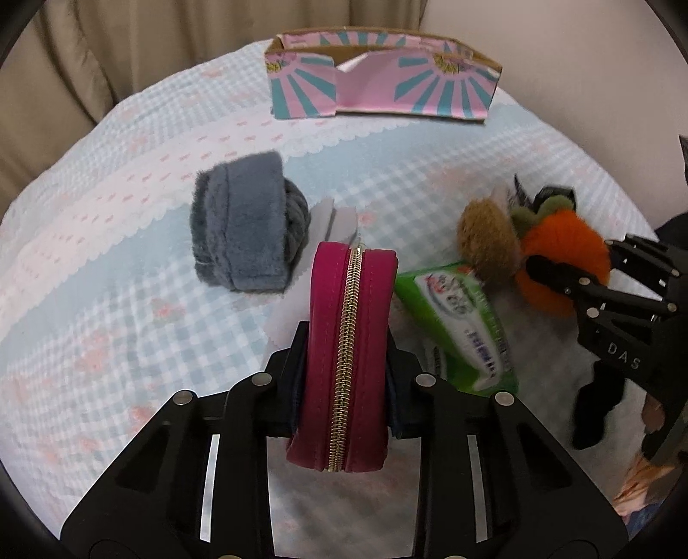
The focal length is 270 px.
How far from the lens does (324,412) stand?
74 millimetres

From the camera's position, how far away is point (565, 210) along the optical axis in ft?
0.419

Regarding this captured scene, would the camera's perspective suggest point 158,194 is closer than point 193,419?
No

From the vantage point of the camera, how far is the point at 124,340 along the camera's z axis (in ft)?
0.515

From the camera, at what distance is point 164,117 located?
353mm

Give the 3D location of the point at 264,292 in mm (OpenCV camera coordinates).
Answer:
(-58, 20, 185)

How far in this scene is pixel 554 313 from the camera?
137 mm

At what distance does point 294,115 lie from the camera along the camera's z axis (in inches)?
12.23

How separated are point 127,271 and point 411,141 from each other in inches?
13.33

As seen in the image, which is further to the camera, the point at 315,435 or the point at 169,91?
the point at 169,91

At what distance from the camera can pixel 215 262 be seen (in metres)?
0.158

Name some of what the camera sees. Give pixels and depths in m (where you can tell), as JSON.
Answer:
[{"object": "checked bedspread", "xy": [108, 301]}, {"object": "crimson zip pouch", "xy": [348, 344], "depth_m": 0.084}, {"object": "rolled grey fuzzy cloth", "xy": [245, 224], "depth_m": 0.150}]

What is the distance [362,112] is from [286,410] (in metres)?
0.355

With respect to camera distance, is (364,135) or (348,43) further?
(348,43)

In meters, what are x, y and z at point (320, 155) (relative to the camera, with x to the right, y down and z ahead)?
(-0.026, -0.118, 0.269)

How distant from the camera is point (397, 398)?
7.0 cm

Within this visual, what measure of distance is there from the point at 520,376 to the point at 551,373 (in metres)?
0.032

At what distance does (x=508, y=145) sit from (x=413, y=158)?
0.163 metres
